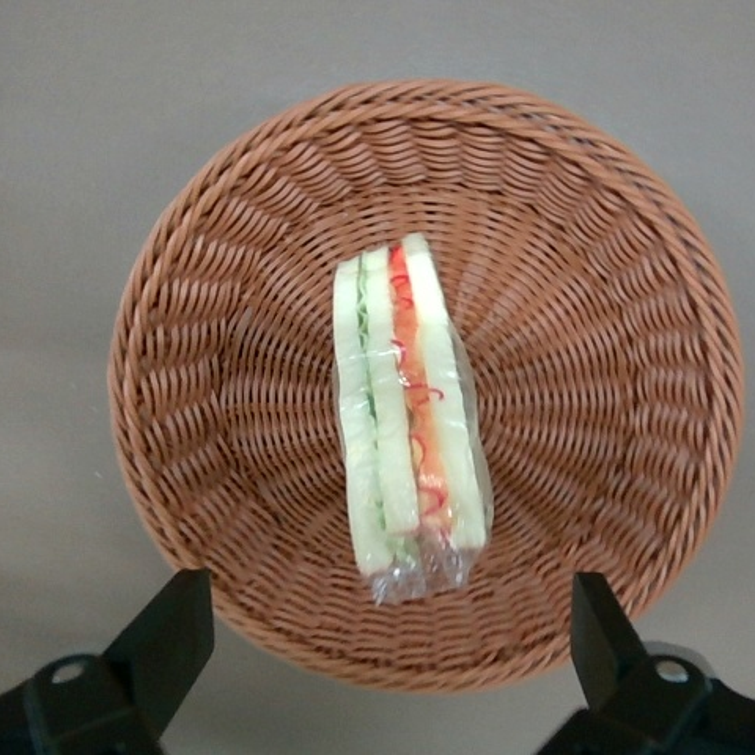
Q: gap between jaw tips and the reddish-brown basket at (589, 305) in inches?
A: My estimate: 7.7 in.
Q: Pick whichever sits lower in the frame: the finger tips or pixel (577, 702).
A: In the frame, pixel (577, 702) appears lower than the finger tips.
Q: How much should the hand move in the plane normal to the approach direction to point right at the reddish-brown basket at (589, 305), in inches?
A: Move the gripper 3.5 in right and 2.7 in up.
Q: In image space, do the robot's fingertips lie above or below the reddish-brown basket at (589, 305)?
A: The robot's fingertips appear below the reddish-brown basket at (589, 305) in the picture.
